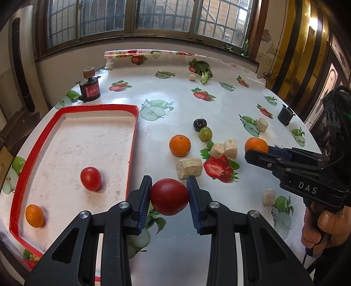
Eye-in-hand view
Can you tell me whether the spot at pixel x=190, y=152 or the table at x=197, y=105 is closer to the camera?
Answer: spot at pixel x=190, y=152
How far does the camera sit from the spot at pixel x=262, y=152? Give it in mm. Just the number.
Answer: 135
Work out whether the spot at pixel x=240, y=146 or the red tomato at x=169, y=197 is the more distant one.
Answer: spot at pixel x=240, y=146
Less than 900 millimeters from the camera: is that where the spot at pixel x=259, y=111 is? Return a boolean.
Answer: true
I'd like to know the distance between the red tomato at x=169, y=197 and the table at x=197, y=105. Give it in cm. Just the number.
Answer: 29.7
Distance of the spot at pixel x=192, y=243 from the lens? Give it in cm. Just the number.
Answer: 13.7
